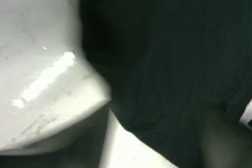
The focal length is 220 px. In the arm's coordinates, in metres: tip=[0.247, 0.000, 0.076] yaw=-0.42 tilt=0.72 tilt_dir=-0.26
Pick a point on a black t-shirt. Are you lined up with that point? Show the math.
Black t-shirt: at (189, 40)
Spot straight below the gripper: (105, 55)
Error right in the image ≈ 0.109 m
Error up in the image ≈ -0.036 m (as if seen from straight overhead; perspective puts the point's pixel above the landing spot)
Image right, in the arm's axes = (cos(yaw), sin(yaw)) = (cos(-0.42), sin(-0.42)) = (0.913, -0.408)
Image up, in the arm's axes = (-sin(yaw), cos(yaw)) = (0.408, 0.913)
Move = error right × image right + error up × image up = 0.109 × (0.913, -0.408) + (-0.036) × (0.408, 0.913) = (0.085, -0.077) m
New position = tip + move = (0.247, 0.000) + (0.085, -0.077) = (0.332, -0.077) m
Length of the move = √(0.085² + (-0.077)²) = 0.115 m
Lined up (within 0.02 m)? 0.115 ≥ 0.02, so no
